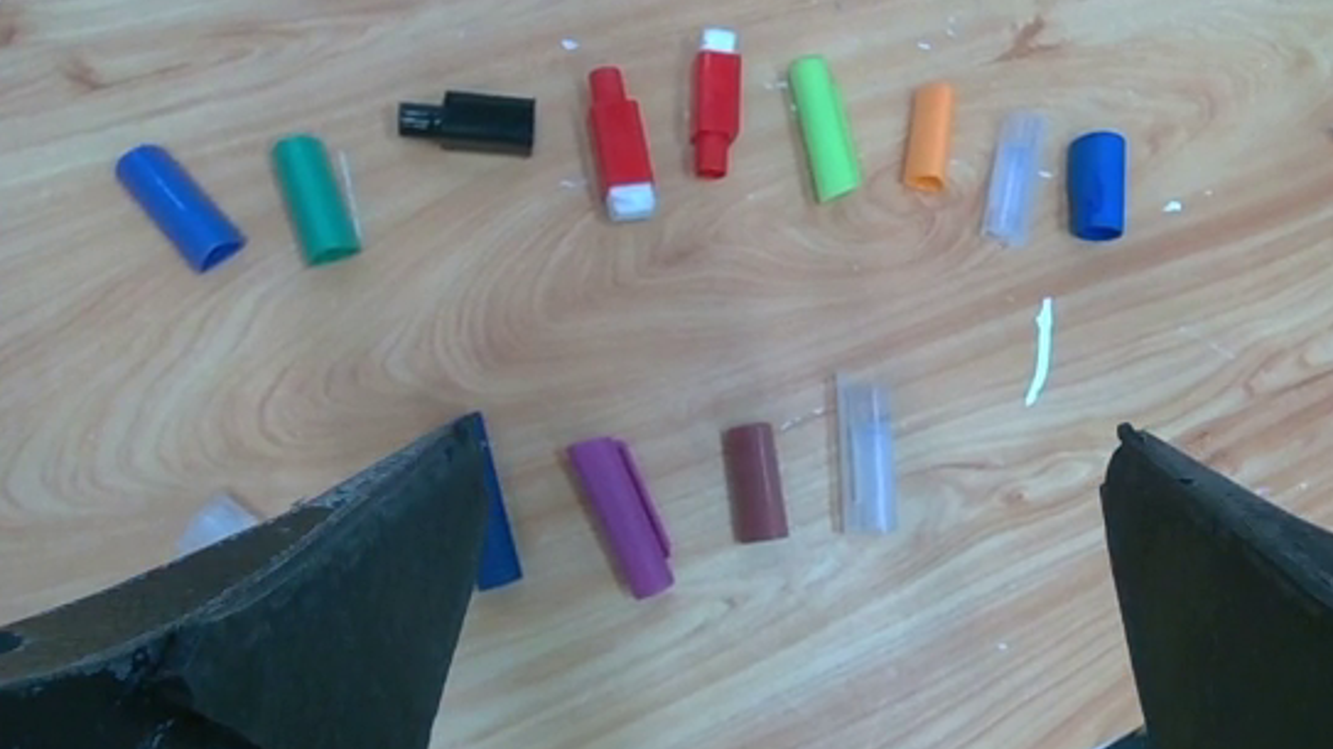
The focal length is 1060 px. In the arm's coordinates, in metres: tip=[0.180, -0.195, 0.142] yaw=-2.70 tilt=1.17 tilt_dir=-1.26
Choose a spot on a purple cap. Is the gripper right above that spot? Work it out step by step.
Purple cap: at (619, 516)
Where the gripper would land: (650, 519)
Offset right in the picture: about -0.008 m
Offset up in the picture: about 0.000 m
Picture right, in the arm's axes = (cos(yaw), sin(yaw)) = (cos(-2.70), sin(-2.70)) = (-0.904, -0.427)
Picture up, in the arm's axes = (-sin(yaw), cos(yaw)) = (0.427, -0.904)
Move = offset right * picture right + offset up * picture up = -0.008 * (-0.904, -0.427) + 0.000 * (0.427, -0.904) = (0.007, 0.003) m
New position = tip + move = (0.180, -0.195) + (0.007, 0.003) = (0.187, -0.192) m
Length of the move = sqrt(0.007^2 + 0.003^2) = 0.008 m
Lined up (within 0.02 m)? 0.008 < 0.02, so yes
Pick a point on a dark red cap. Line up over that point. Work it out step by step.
Dark red cap: at (757, 480)
Where the gripper would land: (650, 519)
Offset right in the picture: about 0.027 m
Offset up in the picture: about 0.011 m
Picture right, in the arm's axes = (cos(yaw), sin(yaw)) = (cos(-2.70), sin(-2.70)) = (-0.904, -0.427)
Picture up, in the arm's axes = (-sin(yaw), cos(yaw)) = (0.427, -0.904)
Move = offset right * picture right + offset up * picture up = 0.027 * (-0.904, -0.427) + 0.011 * (0.427, -0.904) = (-0.020, -0.021) m
New position = tip + move = (0.180, -0.195) + (-0.020, -0.021) = (0.160, -0.216) m
Length of the move = sqrt((-0.020)^2 + (-0.021)^2) = 0.029 m
Already lined up (within 0.02 m)? 0.029 >= 0.02, so no
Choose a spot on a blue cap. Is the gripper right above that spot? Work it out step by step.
Blue cap: at (177, 205)
Where the gripper would land: (650, 519)
Offset right in the picture: about -0.115 m
Offset up in the picture: about 0.068 m
Picture right, in the arm's axes = (cos(yaw), sin(yaw)) = (cos(-2.70), sin(-2.70)) = (-0.904, -0.427)
Picture up, in the arm's axes = (-sin(yaw), cos(yaw)) = (0.427, -0.904)
Move = offset right * picture right + offset up * picture up = -0.115 * (-0.904, -0.427) + 0.068 * (0.427, -0.904) = (0.133, -0.012) m
New position = tip + move = (0.180, -0.195) + (0.133, -0.012) = (0.313, -0.207) m
Length of the move = sqrt(0.133^2 + (-0.012)^2) = 0.134 m
Lined up (within 0.02 m)? 0.134 >= 0.02, so no
